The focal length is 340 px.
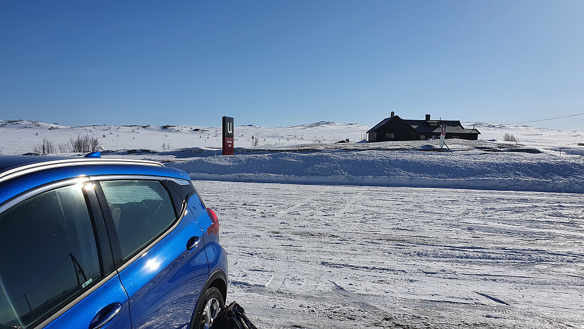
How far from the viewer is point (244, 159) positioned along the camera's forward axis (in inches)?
810

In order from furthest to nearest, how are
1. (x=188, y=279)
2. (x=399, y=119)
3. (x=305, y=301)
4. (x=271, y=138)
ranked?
(x=271, y=138) → (x=399, y=119) → (x=305, y=301) → (x=188, y=279)

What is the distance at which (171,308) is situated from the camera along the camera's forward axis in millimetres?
2270

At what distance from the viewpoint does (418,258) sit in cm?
585

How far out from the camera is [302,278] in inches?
199

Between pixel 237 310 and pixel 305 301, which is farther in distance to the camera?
pixel 305 301

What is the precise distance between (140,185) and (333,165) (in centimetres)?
1609

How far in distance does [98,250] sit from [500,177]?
1653 cm

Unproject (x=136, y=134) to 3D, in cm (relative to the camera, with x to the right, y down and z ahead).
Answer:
(-2836, -537, 6259)

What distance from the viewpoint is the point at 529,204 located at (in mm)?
10352

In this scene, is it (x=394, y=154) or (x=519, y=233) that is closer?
(x=519, y=233)

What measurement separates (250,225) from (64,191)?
6324 mm

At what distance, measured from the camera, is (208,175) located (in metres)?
18.0

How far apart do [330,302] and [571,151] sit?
3121 centimetres

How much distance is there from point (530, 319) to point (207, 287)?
3.62 metres

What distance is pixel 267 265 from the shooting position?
555 cm

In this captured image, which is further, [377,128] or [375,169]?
[377,128]

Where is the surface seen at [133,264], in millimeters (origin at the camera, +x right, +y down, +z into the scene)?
(-972, 610, 2105)

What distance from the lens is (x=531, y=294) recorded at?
446 cm

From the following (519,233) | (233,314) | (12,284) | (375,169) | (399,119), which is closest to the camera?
(12,284)

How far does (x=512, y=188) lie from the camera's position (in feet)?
45.6

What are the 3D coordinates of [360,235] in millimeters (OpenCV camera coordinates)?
(1442, 1491, 7219)

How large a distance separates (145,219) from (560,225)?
9.04m
